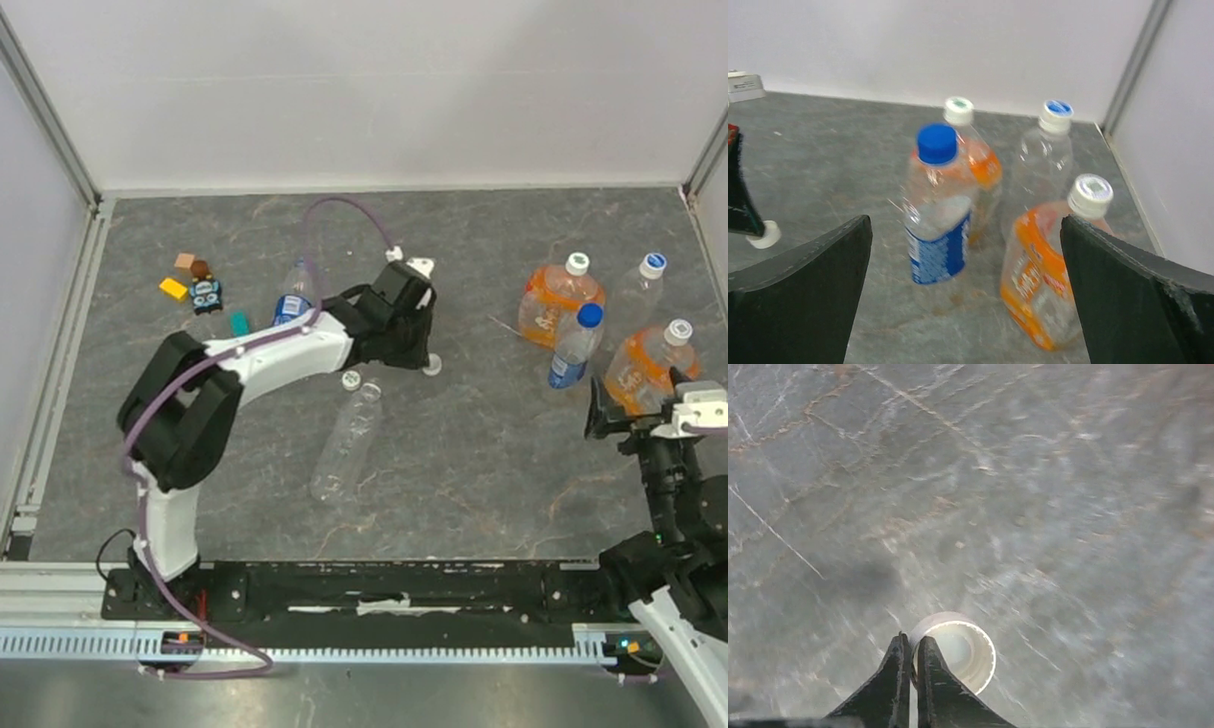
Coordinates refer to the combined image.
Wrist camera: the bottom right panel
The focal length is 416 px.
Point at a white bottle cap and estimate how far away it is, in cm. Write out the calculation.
Location: (958, 651)
Endpoints: (911, 632), (995, 664)
Size in pixels = sqrt((995 - 911)^2 + (664 - 632)^2) = 90 px
Physical size ≈ 3.2 cm
Distance from the camera = focal length * physical size / size in pixels = 416 * 3.2 / 90 = 14.8 cm
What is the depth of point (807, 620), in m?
0.189
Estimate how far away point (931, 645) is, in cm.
13.2
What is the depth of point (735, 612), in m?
0.179
